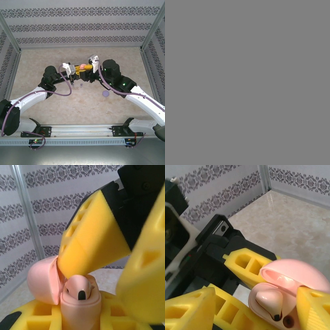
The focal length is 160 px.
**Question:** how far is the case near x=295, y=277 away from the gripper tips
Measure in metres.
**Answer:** I'd put it at 0.025 m.

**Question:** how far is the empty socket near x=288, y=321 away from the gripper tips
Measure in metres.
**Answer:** I'd put it at 0.024 m.

